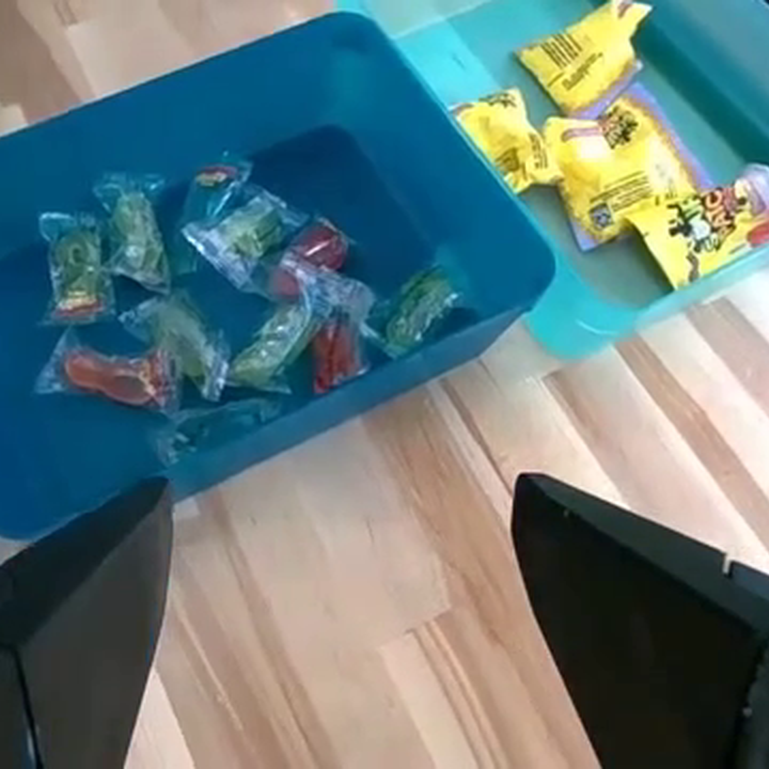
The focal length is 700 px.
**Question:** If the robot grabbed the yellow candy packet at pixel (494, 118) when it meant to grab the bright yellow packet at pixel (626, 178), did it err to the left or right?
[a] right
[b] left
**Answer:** [b] left

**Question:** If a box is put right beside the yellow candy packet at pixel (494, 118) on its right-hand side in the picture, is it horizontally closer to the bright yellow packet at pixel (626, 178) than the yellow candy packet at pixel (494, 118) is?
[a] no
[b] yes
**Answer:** [b] yes

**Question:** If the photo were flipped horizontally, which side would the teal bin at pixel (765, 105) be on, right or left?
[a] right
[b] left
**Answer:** [b] left

